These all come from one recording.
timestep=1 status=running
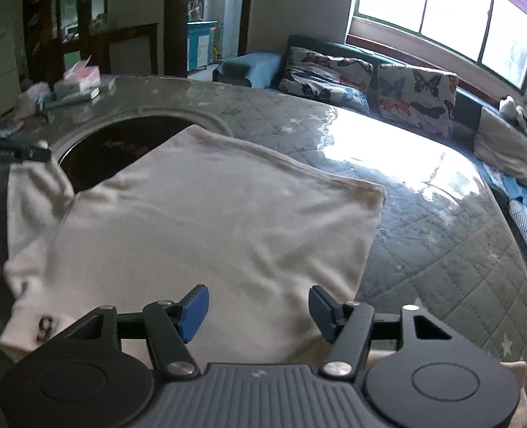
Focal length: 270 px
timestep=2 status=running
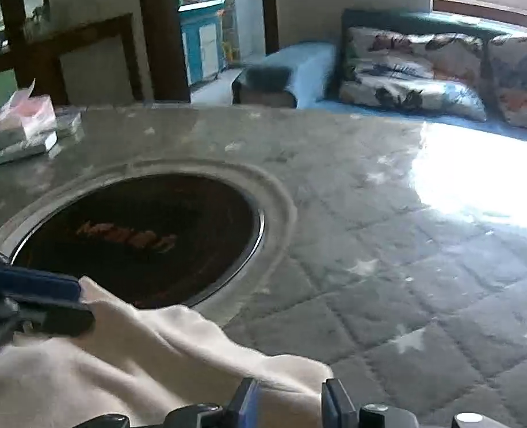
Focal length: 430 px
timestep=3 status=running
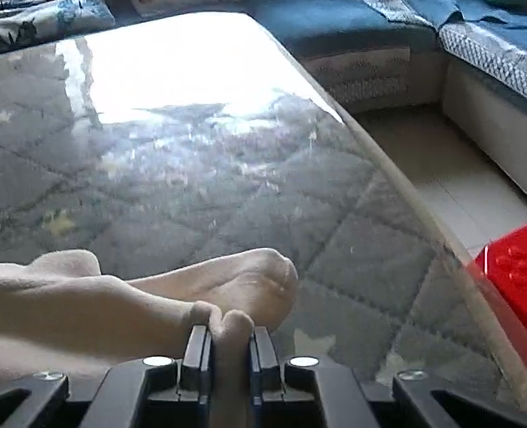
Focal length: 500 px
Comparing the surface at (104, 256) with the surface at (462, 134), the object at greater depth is the surface at (462, 134).
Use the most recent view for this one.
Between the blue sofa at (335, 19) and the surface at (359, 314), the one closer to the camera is the surface at (359, 314).
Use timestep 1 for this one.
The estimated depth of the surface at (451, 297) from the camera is 7.9 inches.
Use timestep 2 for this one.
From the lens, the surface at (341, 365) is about 8.7 inches away.
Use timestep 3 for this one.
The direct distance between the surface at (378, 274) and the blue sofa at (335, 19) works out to 57.7 inches.
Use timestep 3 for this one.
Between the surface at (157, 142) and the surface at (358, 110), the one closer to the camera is the surface at (157, 142).
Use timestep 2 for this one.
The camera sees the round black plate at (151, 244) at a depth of 13.7 inches.
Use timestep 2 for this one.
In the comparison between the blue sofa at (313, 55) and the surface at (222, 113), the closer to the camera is the surface at (222, 113).
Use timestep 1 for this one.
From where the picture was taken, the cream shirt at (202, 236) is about 8.8 inches away.
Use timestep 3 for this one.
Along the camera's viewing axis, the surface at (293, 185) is 11.1 inches out.
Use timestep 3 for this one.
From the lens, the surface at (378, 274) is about 9.0 inches away.
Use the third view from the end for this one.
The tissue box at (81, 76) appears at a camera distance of 19.7 inches.
